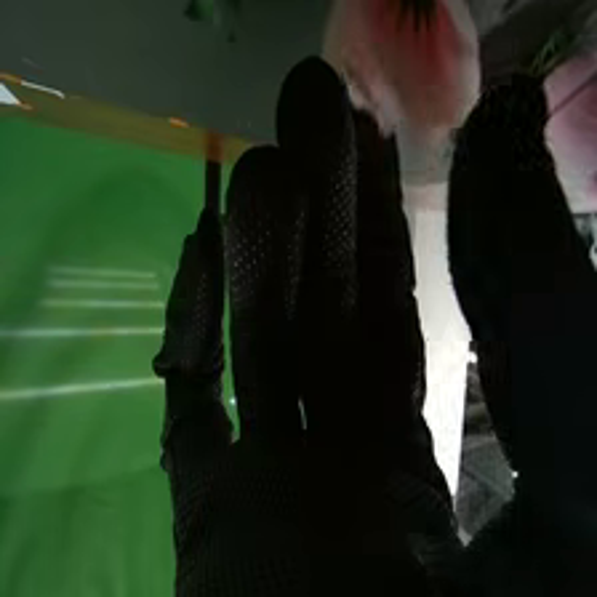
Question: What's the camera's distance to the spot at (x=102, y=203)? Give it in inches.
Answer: That's 40.8 in.

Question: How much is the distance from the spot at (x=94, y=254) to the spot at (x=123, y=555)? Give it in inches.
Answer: 26.2 in or so.

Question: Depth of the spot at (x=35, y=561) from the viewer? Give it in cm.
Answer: Approximately 102.4 cm.

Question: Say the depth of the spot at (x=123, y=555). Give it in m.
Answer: It's roughly 1.165 m from the lens.

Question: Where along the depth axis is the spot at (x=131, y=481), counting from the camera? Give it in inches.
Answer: That's 45.7 in.

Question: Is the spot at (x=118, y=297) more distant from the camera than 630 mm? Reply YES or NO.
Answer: YES

